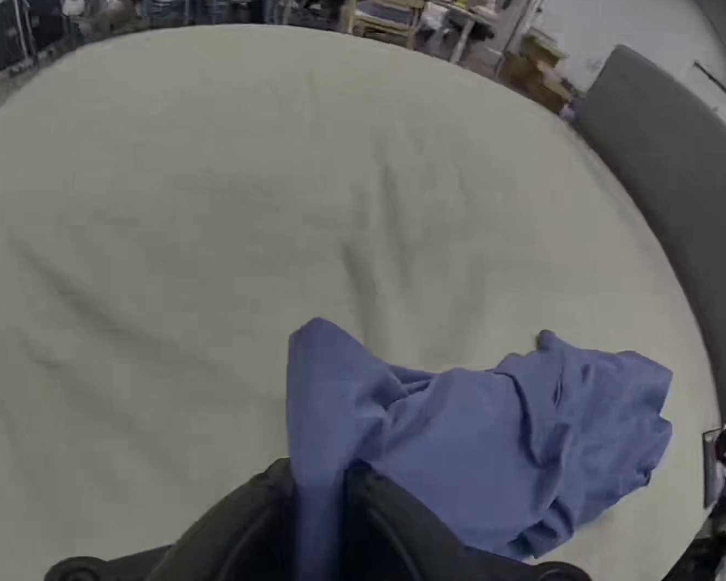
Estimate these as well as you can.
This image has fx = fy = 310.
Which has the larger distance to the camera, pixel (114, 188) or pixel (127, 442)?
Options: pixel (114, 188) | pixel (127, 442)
pixel (114, 188)
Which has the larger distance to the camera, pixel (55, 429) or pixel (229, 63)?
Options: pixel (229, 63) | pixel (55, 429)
pixel (229, 63)
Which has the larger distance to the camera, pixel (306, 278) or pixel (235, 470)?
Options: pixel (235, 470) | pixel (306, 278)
pixel (306, 278)
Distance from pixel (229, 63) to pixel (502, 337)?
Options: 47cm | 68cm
68cm
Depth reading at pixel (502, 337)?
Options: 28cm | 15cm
28cm
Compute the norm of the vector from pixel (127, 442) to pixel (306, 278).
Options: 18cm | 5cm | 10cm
18cm
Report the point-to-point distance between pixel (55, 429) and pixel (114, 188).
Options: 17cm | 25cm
25cm
